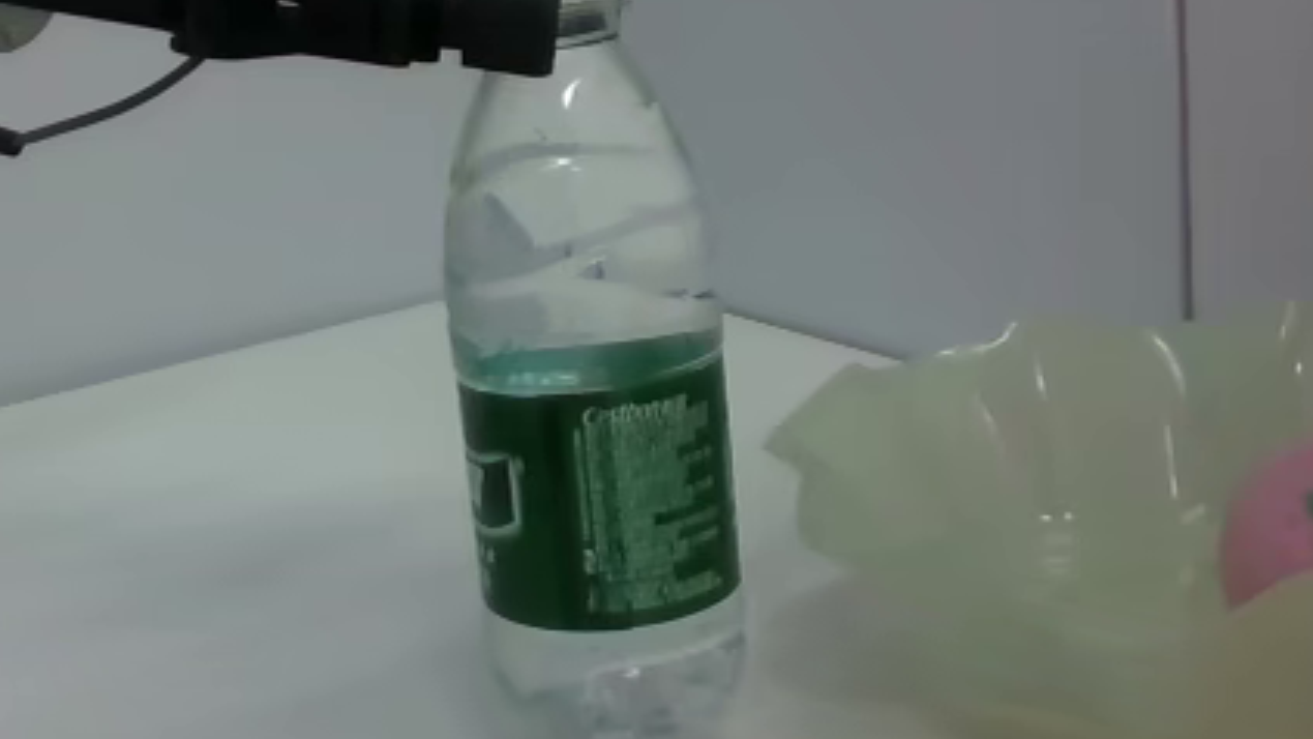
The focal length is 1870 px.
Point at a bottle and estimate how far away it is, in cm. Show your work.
Pixel: (578, 287)
Edges: (458, 371), (720, 339)
Size in pixels = sqrt((720 - 458)^2 + (371 - 339)^2) = 264 px
True size: about 5.8 cm
Distance = focal length * true size / size in pixels = 1870 * 5.8 / 264 = 41.1 cm
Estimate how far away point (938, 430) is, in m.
0.53
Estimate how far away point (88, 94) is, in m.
0.85
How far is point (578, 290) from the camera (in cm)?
40.4
